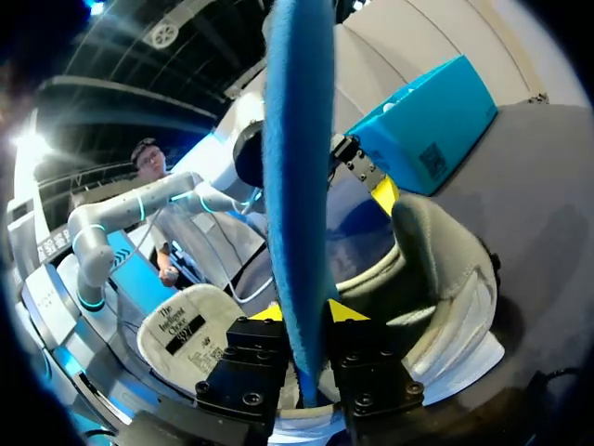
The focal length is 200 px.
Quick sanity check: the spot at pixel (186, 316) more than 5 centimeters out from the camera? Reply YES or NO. YES
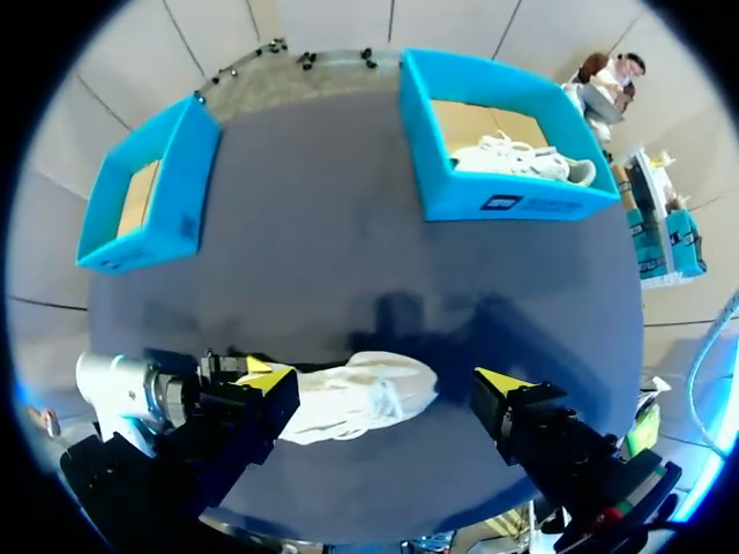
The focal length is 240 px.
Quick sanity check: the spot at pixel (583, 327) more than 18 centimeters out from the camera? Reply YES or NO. YES
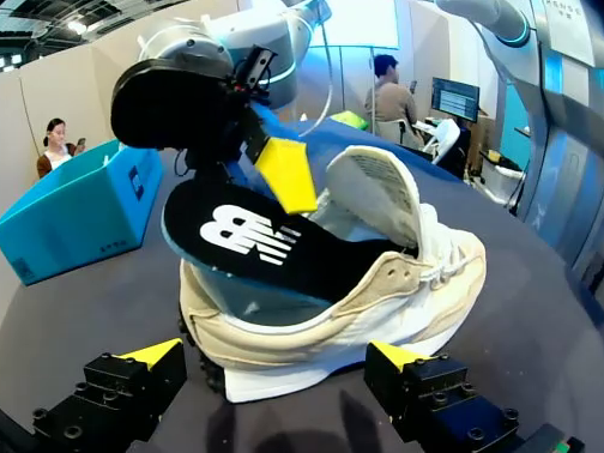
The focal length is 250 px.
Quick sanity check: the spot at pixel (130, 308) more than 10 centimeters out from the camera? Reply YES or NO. YES
